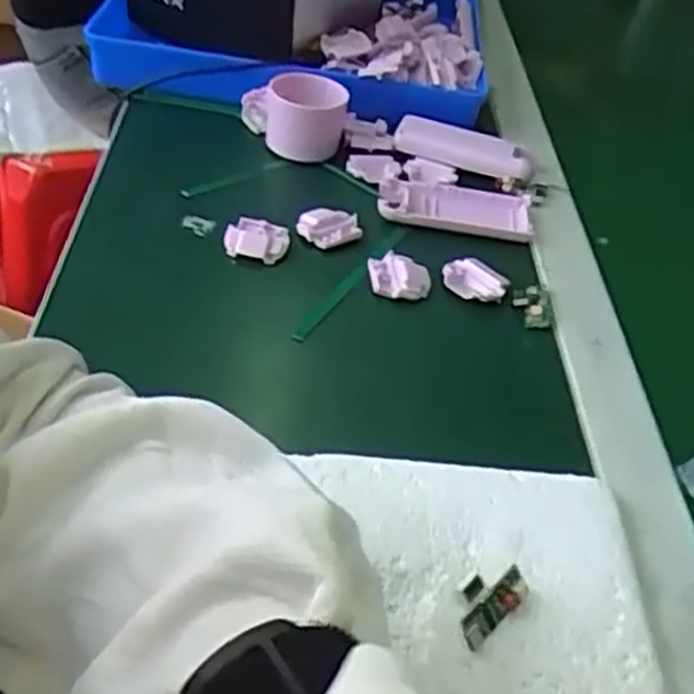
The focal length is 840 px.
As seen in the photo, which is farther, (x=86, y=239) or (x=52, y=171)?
(x=52, y=171)

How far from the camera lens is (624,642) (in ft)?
1.134

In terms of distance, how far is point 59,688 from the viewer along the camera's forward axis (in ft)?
0.868

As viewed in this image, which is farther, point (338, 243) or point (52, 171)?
point (52, 171)

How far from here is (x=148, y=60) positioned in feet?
2.074

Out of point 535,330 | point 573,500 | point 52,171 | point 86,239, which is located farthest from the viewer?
point 52,171

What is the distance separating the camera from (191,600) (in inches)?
8.63

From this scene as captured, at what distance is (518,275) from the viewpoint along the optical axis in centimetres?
53.6

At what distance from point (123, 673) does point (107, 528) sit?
0.043 metres

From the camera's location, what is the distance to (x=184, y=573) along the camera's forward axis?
224 mm

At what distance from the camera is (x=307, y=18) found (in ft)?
2.078

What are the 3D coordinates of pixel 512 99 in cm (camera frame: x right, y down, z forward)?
(14.1, -21.2, 71.3)

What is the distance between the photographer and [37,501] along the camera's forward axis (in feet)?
0.828

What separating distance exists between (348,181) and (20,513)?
391 millimetres

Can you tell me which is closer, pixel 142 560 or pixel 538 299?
pixel 142 560

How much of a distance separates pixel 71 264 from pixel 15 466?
32.6 centimetres

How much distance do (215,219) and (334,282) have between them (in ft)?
0.291

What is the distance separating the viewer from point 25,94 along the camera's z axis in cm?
109.9

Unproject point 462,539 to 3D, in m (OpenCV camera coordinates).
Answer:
(0.051, 0.084, 0.369)

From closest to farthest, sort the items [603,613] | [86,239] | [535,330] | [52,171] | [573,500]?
1. [603,613]
2. [573,500]
3. [535,330]
4. [86,239]
5. [52,171]

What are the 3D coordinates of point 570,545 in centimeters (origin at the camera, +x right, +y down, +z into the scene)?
(9.9, 8.8, 37.2)

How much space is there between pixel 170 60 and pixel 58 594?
480mm

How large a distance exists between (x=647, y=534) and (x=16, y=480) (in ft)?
0.942
